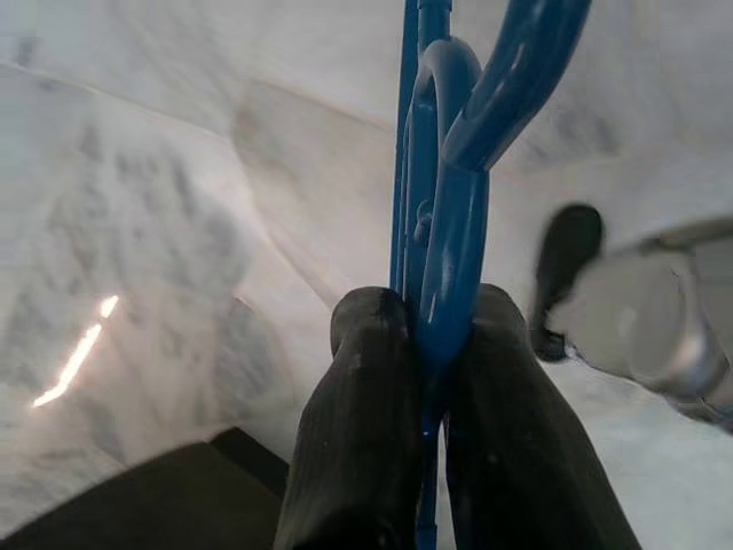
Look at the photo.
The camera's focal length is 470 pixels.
The distance from the camera to the spot at pixel (22, 450) exceeds that to the spot at pixel (125, 144) by 7 inches.
In this image, the spot at pixel (227, 269) is behind the spot at pixel (543, 213) by roughly 3 inches.
The camera sees the spot at pixel (86, 205) at a depth of 28 inches.
The range from the camera to the spot at pixel (151, 277) is 28 inches.
